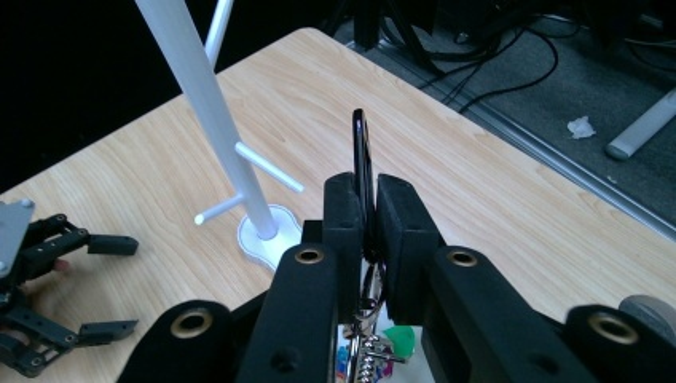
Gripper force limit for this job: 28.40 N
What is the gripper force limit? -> The gripper force limit is 28.40 N.
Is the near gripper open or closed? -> Closed on a metal item
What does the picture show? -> A black gripper holds a shiny metal item above a wood-grain table with a white pegged stand, while another black gripper is at the left.
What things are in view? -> Two black grippers, a shiny metal item, a white pegged stand, a table, cables, a white scrap on the floor
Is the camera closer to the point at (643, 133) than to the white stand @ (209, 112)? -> no
